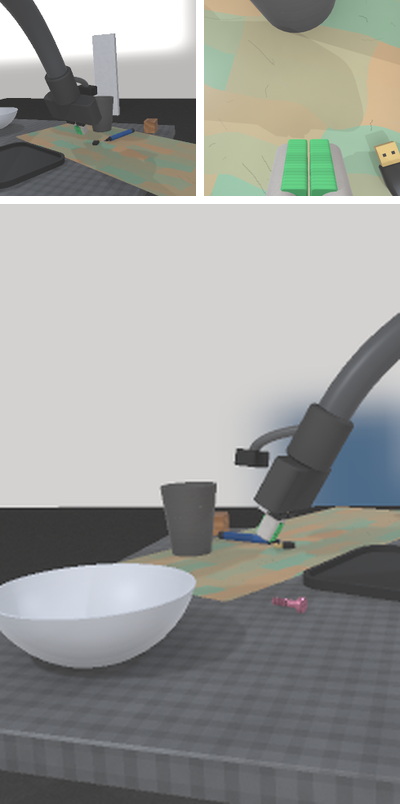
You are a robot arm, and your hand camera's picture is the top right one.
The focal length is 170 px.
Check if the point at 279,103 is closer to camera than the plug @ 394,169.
No
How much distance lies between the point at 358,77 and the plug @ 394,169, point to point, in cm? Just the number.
6.0
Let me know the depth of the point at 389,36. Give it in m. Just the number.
0.118
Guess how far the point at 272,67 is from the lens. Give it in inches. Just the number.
5.0
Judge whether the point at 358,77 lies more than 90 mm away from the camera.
Yes
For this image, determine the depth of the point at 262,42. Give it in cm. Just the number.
13.0
